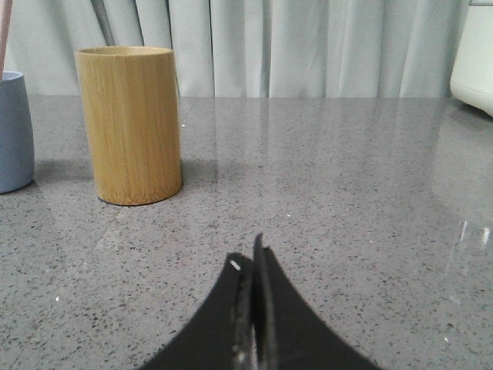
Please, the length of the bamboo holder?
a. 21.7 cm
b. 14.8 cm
b

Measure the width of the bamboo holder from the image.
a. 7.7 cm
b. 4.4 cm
a

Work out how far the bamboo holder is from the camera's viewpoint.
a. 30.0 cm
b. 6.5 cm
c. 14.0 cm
a

